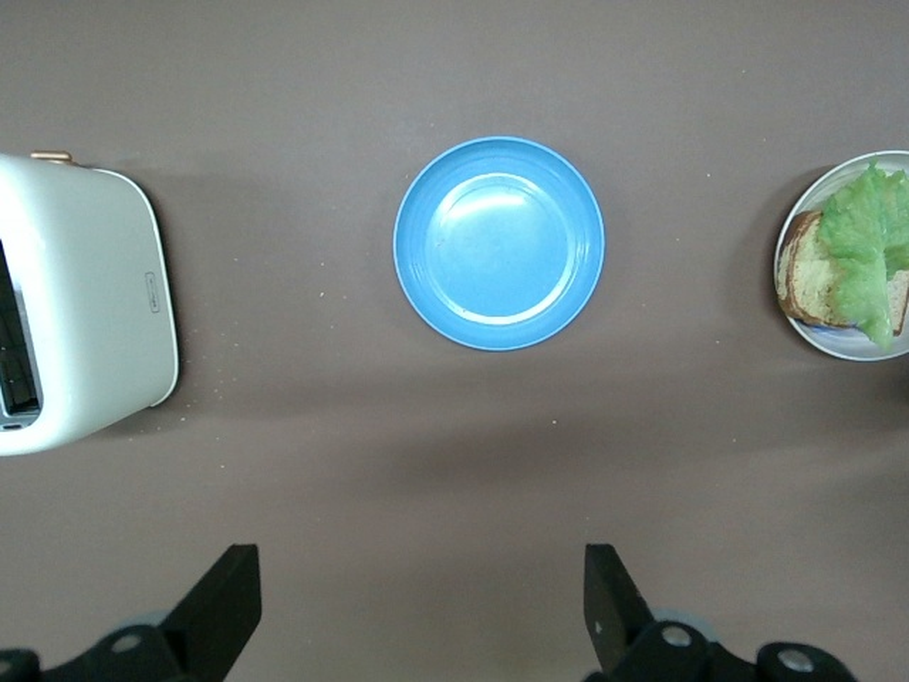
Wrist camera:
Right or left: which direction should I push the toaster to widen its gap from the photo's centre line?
left
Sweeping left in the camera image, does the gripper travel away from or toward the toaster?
toward
